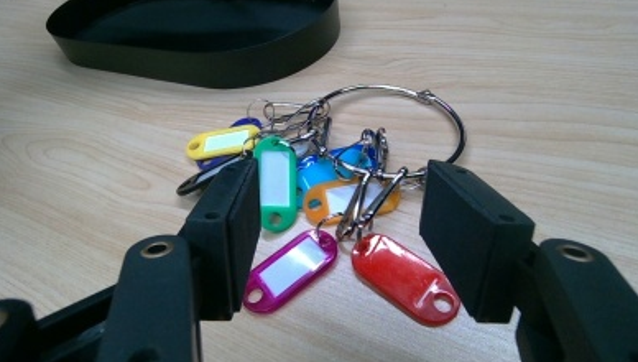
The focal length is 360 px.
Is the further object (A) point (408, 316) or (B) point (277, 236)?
(B) point (277, 236)

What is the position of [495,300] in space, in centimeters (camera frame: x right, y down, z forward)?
(3.8, 2.5, 7.7)

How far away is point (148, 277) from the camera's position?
61mm

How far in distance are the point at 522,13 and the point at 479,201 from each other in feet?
0.893

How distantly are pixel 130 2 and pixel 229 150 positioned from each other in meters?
0.323

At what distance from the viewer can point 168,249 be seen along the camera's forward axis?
6.9 cm

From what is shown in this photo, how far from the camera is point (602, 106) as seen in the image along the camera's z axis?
0.202m

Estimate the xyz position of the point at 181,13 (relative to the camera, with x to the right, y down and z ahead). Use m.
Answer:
(-0.145, -0.176, 0.369)

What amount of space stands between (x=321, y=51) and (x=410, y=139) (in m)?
0.113

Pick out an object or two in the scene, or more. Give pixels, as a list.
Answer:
- key ring [425,112]

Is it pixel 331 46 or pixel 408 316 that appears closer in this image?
pixel 408 316

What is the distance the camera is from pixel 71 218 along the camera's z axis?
0.199m

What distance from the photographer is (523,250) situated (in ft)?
0.240

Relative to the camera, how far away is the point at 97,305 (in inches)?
2.56

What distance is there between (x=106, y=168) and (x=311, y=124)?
0.135 meters

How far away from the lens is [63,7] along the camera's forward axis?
355 millimetres

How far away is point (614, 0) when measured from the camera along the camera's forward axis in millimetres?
275

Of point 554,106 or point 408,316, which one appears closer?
point 408,316
